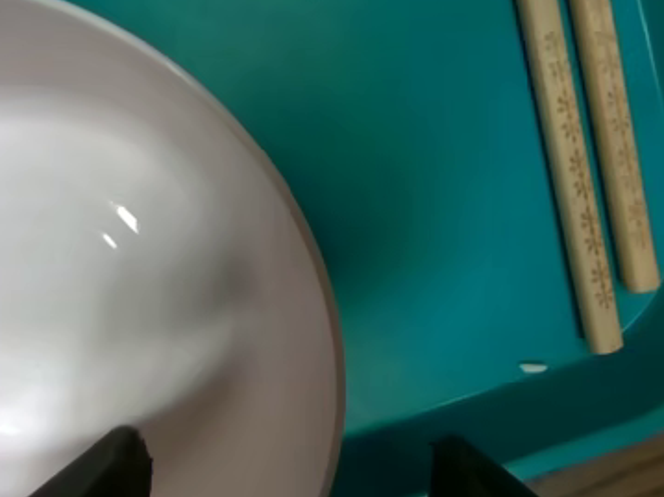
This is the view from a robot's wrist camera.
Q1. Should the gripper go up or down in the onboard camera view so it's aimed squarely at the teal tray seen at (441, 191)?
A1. Up.

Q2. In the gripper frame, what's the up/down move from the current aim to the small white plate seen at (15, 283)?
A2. The small white plate seen at (15, 283) is 0.8 centimeters up.

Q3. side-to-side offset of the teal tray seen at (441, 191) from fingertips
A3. Best guess: 3.4 centimeters to the right.

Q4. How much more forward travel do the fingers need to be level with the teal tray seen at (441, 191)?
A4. Approximately 5.6 centimeters.

